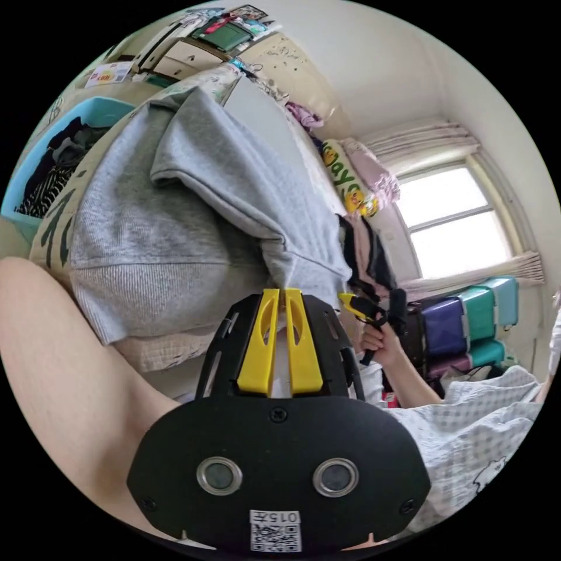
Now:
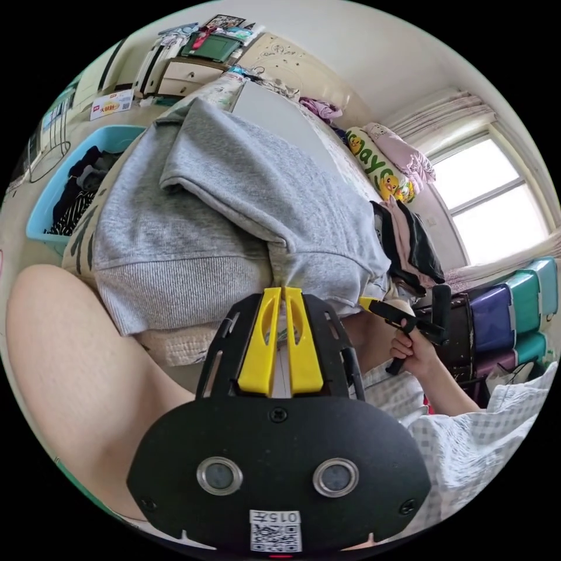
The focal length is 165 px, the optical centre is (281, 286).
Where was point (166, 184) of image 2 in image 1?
[160, 176]
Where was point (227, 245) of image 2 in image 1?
[214, 251]
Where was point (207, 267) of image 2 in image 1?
[193, 273]
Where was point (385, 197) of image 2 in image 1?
[350, 211]
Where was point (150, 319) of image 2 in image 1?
[131, 326]
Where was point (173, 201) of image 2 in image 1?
[161, 197]
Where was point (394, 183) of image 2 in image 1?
[359, 197]
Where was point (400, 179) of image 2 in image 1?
[365, 194]
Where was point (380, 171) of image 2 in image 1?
[348, 185]
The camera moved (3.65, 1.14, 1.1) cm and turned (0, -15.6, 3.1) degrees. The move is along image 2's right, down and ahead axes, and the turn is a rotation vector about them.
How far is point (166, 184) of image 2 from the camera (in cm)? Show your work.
Match in image 1: (160, 176)
Lens distortion: too large to triangulate
Depth by eye: about 14.6 cm
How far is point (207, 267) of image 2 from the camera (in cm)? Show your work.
Match in image 1: (193, 273)
Lens distortion: too large to triangulate
Depth by eye: about 18.1 cm
